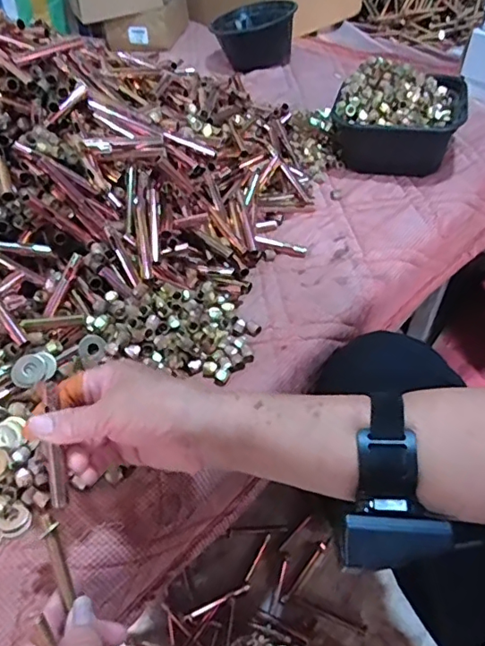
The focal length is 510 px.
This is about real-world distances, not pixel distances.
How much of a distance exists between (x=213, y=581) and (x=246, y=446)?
0.55m

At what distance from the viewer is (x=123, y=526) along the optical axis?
15.38 inches

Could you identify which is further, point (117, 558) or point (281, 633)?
point (281, 633)

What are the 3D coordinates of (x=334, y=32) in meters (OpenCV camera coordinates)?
(0.192, -0.608, 1.075)

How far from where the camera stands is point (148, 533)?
1.322 ft

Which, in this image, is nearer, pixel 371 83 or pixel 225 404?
pixel 225 404

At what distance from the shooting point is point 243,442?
0.33 metres

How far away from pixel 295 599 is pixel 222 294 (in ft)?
1.65

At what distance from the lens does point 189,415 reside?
1.086 ft

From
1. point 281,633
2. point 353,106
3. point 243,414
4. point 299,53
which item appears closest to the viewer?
point 243,414

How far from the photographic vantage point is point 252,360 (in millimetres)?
487

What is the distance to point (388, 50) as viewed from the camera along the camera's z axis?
39.37 inches

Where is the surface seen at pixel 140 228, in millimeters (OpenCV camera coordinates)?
(-105, -97, 525)

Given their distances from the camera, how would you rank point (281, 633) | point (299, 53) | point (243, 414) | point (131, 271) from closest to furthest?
1. point (243, 414)
2. point (131, 271)
3. point (281, 633)
4. point (299, 53)

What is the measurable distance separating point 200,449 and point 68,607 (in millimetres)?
132

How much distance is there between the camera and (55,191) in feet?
1.62

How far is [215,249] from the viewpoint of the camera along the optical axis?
551 mm

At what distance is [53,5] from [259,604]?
116.0 cm

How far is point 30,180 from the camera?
0.48m

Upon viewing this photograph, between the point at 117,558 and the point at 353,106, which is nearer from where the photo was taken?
the point at 117,558

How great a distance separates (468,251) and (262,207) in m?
0.30

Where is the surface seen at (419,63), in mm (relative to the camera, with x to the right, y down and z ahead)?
(336, -495, 976)

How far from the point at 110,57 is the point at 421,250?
0.46m
